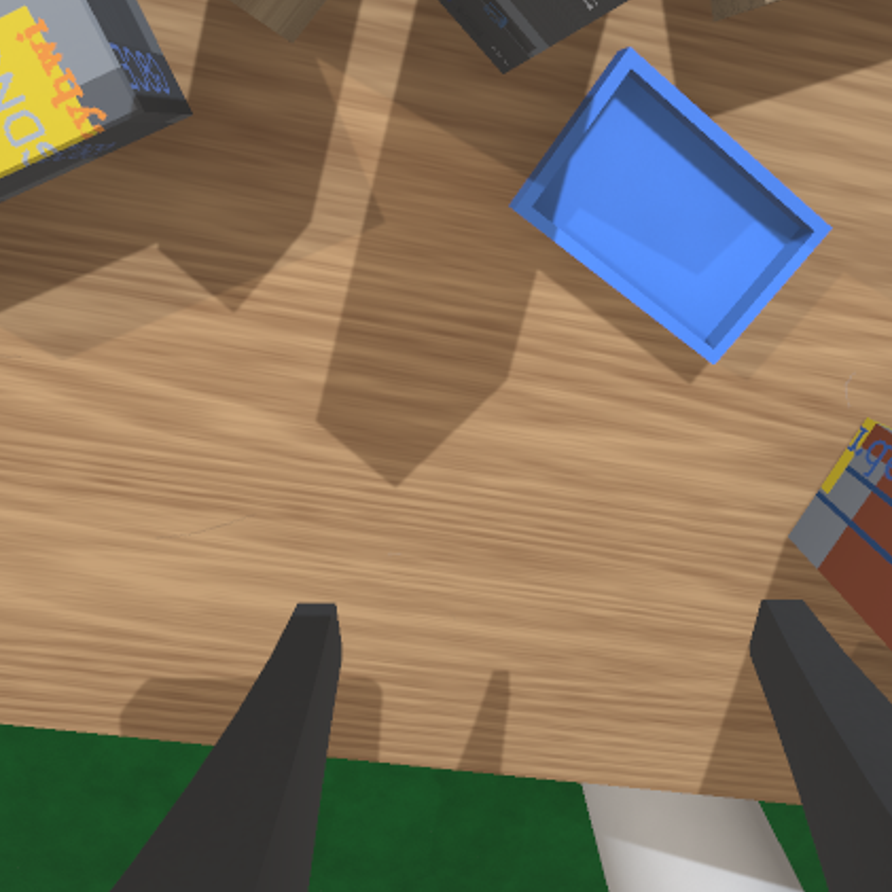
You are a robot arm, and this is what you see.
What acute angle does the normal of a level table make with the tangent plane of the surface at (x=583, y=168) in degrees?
About 90 deg
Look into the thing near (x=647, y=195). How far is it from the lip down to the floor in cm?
About 0.8 cm
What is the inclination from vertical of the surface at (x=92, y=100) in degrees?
About 90 deg
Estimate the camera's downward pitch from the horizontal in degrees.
About 68 deg
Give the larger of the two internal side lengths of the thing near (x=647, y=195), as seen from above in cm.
About 6.2 cm
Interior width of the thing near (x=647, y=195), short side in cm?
About 3.7 cm
